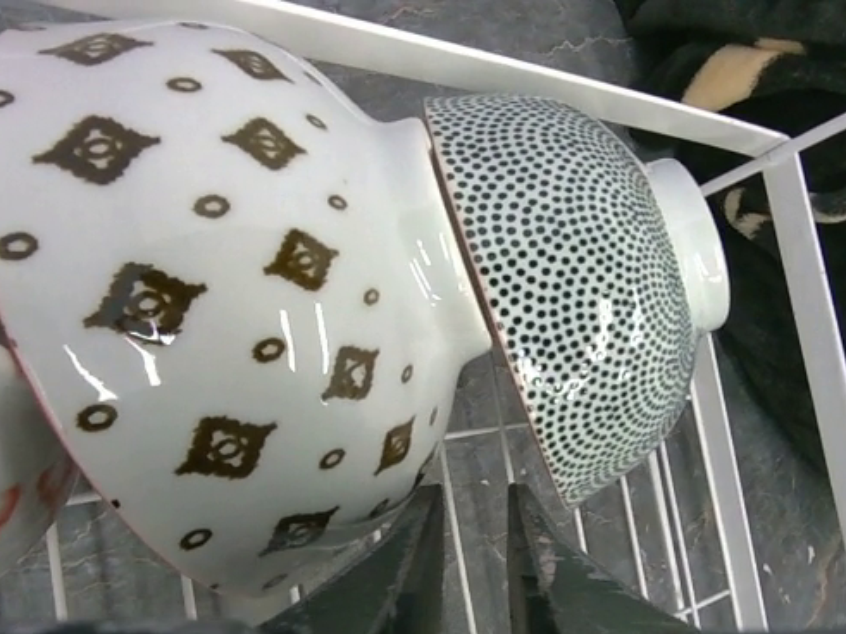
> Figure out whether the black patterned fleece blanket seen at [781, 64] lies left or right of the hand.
right
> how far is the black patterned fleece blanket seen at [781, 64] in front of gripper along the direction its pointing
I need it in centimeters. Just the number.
22.8
